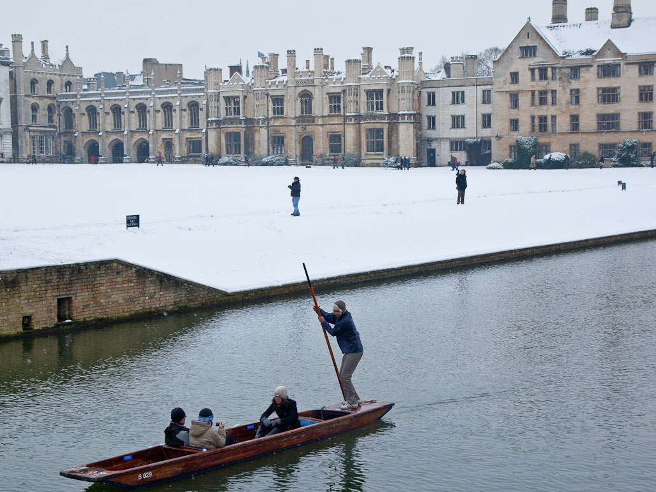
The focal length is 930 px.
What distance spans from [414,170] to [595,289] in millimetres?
45309

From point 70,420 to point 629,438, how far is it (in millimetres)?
9319

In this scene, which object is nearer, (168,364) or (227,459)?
(227,459)

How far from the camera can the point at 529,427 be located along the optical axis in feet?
50.2

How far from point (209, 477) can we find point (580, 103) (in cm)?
6719

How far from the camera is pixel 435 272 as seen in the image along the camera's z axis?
3231 cm

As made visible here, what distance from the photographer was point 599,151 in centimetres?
7482

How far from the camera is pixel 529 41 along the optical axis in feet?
253

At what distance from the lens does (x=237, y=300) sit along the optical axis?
89.0 feet

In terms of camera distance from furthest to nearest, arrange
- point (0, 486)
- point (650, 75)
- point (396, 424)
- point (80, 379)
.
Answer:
1. point (650, 75)
2. point (80, 379)
3. point (396, 424)
4. point (0, 486)

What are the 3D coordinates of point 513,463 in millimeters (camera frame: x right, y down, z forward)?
(2701, 3178, 13599)

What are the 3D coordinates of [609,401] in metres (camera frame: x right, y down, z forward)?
(5.00, 2.78, 16.65)

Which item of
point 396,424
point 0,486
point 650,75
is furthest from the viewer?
point 650,75

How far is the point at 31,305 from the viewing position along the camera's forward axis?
23.0 m

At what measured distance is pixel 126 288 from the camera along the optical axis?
2485 centimetres

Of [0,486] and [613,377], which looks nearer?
[0,486]

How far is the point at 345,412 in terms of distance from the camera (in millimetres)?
15287

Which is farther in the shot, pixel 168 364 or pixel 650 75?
pixel 650 75

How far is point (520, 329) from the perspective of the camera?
23026 millimetres

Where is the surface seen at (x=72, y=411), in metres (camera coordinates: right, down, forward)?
(-4.62, 2.99, 16.61)

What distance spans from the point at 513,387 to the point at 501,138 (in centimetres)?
6324

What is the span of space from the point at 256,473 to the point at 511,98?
225 ft

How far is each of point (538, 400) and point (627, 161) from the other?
56.3m
